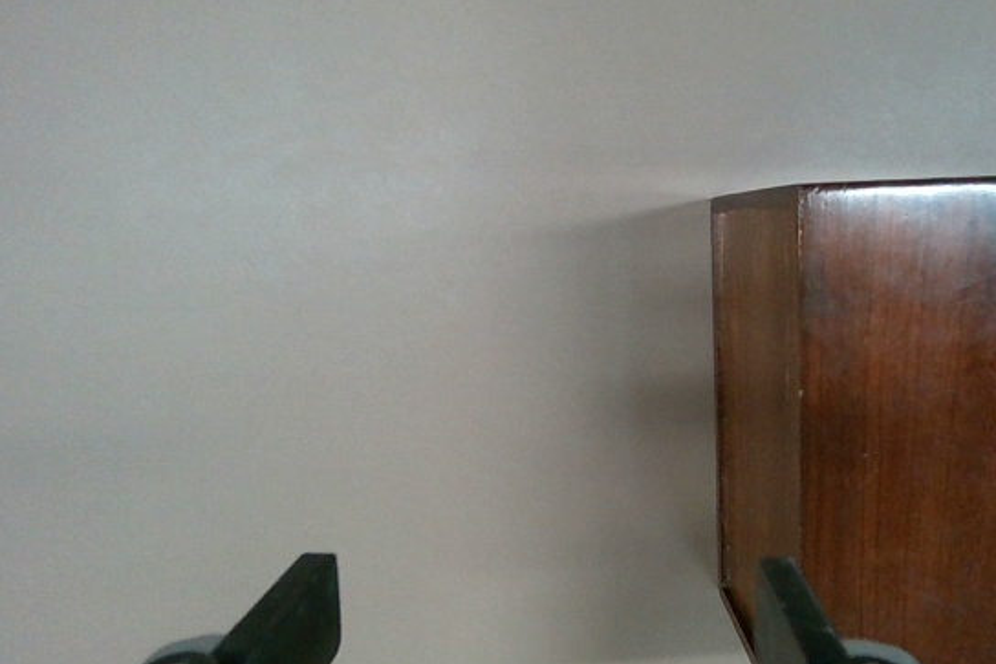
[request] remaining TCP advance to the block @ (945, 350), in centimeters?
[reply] 23.2 centimeters
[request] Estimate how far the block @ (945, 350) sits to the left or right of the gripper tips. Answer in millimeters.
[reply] Right: 207 millimeters
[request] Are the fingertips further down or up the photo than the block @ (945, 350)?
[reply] Down
